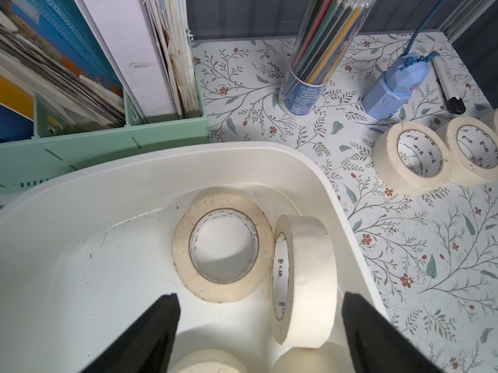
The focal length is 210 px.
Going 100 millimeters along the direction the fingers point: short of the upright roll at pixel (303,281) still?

No.

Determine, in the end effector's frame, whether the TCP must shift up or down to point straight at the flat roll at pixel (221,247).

Down.

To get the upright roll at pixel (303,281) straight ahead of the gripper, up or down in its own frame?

Down.

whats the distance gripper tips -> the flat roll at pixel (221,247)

Roughly 189 millimeters.

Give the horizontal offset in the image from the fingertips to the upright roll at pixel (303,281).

Right: 37 millimeters.

